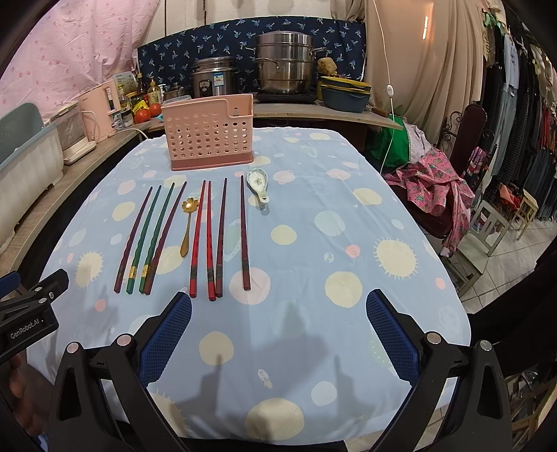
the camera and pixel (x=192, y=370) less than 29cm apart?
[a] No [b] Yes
b
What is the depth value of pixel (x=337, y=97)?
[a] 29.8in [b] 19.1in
a
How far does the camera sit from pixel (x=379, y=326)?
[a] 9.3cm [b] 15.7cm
a
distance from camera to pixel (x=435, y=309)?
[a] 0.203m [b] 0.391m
a
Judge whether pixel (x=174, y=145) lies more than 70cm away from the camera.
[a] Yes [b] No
b
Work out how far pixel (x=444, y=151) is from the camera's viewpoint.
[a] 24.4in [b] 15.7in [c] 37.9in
c
